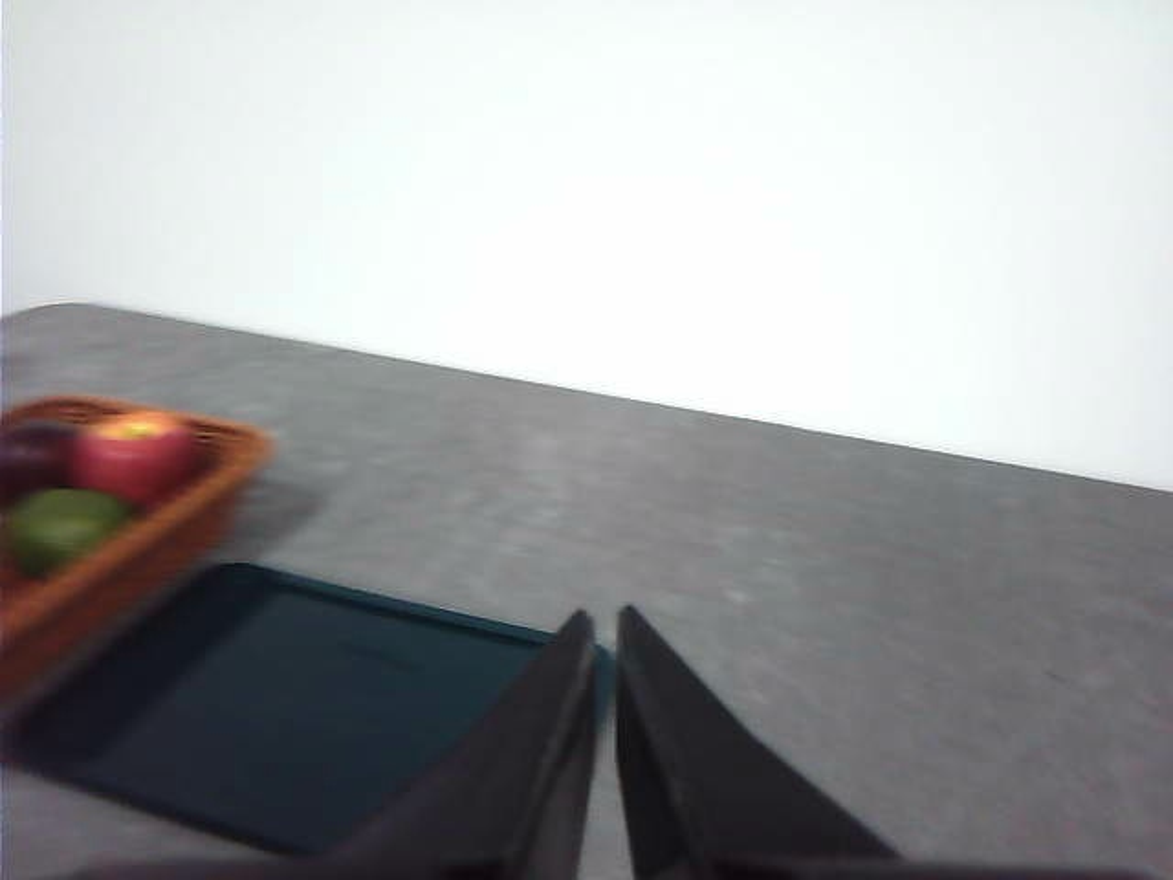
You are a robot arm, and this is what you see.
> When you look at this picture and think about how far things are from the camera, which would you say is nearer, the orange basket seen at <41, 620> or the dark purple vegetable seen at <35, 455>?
orange basket
